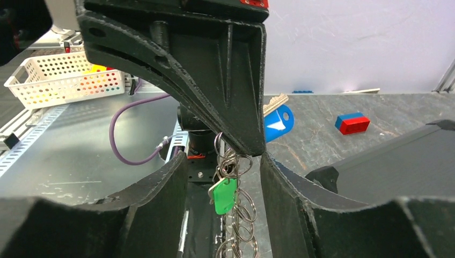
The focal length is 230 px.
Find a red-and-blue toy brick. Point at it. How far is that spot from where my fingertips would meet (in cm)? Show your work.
Where the fingertips would meet: at (223, 156), depth ≈ 15.0 cm
Red-and-blue toy brick: at (353, 123), depth ≈ 54.6 cm
Forward = object depth - fingertip depth = 54.6 - 15.0 = 39.6 cm
Right of the fingertips ≈ 30.2 cm
Down from the fingertips ≈ -3.2 cm
Total distance = √(forward² + right² + down²) = √(39.6² + 30.2² + (-3.2)²) = 49.9 cm
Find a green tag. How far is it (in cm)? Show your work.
Pixel: (225, 189)
Opposite edges: (213, 196), (235, 197)
Span in pixels = √((235 - 213)² + (197 - 196)²) = 22 px
True span ≈ 1.5 cm
Distance from the camera = focal length × true span / span in pixels = 230 × 1.5 / 22 = 15.7 cm
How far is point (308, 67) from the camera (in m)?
0.736
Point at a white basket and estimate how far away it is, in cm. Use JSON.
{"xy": [57, 84], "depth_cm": 64.7}
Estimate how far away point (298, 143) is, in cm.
54.3
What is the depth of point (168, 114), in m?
0.638
